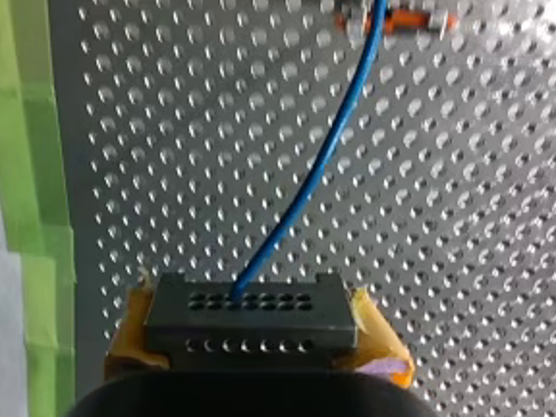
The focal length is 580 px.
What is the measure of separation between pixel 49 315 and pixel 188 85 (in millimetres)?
213

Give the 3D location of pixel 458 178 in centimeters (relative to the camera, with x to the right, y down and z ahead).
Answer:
(11.7, -1.9, 38.8)

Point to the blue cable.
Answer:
(307, 186)

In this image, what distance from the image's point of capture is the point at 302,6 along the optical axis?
1.166ft

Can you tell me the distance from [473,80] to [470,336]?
7.24 inches

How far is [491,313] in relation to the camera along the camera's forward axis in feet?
1.385

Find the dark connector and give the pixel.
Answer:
(251,307)

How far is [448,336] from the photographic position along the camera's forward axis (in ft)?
1.412

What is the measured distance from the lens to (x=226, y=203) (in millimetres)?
402

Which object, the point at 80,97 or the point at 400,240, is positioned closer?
the point at 80,97

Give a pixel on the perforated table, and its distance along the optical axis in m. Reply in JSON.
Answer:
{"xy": [524, 230], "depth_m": 0.403}

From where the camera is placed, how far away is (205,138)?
38.6cm

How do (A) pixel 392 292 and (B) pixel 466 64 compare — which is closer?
(B) pixel 466 64

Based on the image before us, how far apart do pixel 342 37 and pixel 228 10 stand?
0.234 feet

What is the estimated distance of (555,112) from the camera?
37.3 centimetres

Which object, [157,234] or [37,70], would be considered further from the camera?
[157,234]

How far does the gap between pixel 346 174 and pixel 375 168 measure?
0.064 ft

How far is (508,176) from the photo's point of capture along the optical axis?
0.387 meters

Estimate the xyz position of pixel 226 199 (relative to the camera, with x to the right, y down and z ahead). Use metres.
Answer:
(-0.035, -0.006, 0.400)

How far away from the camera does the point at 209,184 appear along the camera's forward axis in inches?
15.62
